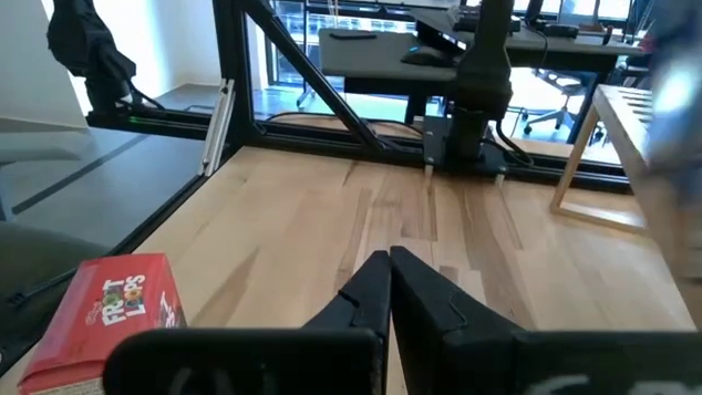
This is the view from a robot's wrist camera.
**distance camera point <567, 260>
In mm, please. Just the number.**
399

**Which is at a greater distance from the camera, point <543, 53> or point <406, 345>?**
point <543, 53>

**What's the distance from my viewpoint to point <28, 27> (mm)? Just the number.**
2213

**Figure out whether point <204, 307> or point <594, 278> is nearer the camera.**
point <204, 307>

**Could you estimate how far point <548, 292> is from the camera (mm)? Just the number.**
357

**how far is it point <204, 307> to point <594, 278>
In mm, please. Just the number.**
397

